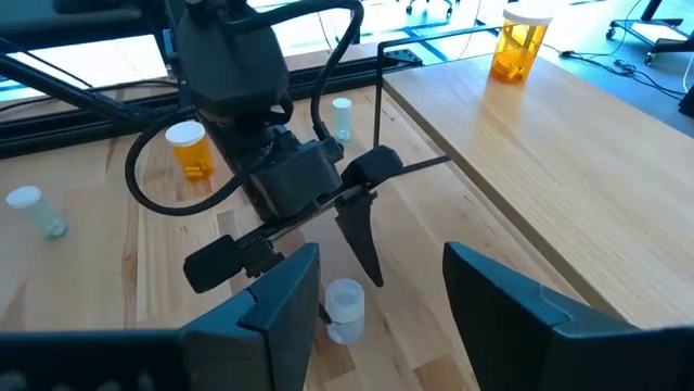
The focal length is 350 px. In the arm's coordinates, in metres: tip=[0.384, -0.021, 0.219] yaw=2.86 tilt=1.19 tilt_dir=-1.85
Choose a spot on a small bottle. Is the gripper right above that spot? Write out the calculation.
Small bottle: at (25, 200)
Spot straight below the gripper: below the picture
Gap right in the picture ≈ -0.350 m
Gap up in the picture ≈ 0.192 m
Picture right, in the arm's axes = (cos(yaw), sin(yaw)) = (cos(2.86), sin(2.86)) = (-0.961, 0.278)
Picture up, in the arm's axes = (-sin(yaw), cos(yaw)) = (-0.278, -0.961)
Move = gap right · picture right + gap up · picture up = -0.350 · (-0.961, 0.278) + 0.192 · (-0.278, -0.961) = (0.283, -0.282) m
Goal = tip + move = (0.384, -0.021) + (0.283, -0.282) = (0.667, -0.303) m
Distance to move = √(0.283² + (-0.282)²) = 0.400 m
Lined up (within 0.02 m)? 0.400 ≥ 0.02, so no
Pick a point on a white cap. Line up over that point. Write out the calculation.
White cap: at (187, 131)
Spot straight below the gripper: below the picture
Gap right in the picture ≈ -0.220 m
Gap up in the picture ≈ 0.304 m
Picture right, in the arm's axes = (cos(yaw), sin(yaw)) = (cos(2.86), sin(2.86)) = (-0.961, 0.278)
Picture up, in the arm's axes = (-sin(yaw), cos(yaw)) = (-0.278, -0.961)
Move = gap right · picture right + gap up · picture up = -0.220 · (-0.961, 0.278) + 0.304 · (-0.278, -0.961) = (0.127, -0.353) m
Goal = tip + move = (0.384, -0.021) + (0.127, -0.353) = (0.511, -0.374) m
Distance to move = √(0.127² + (-0.353)²) = 0.375 m
Lined up before moving (within 0.02 m)? 0.375 ≥ 0.02, so no
